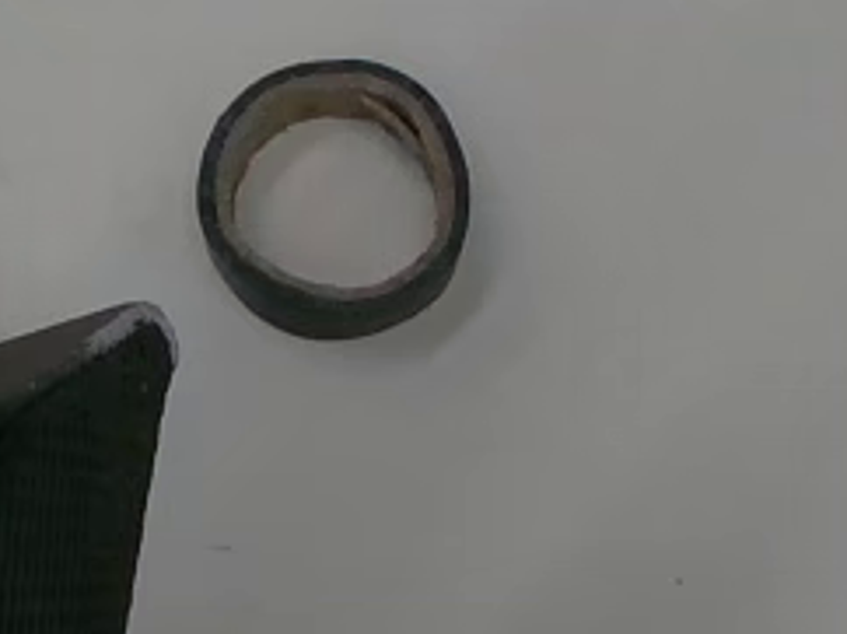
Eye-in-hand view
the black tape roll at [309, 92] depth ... 21.3cm.
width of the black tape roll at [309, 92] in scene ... 3.9cm.
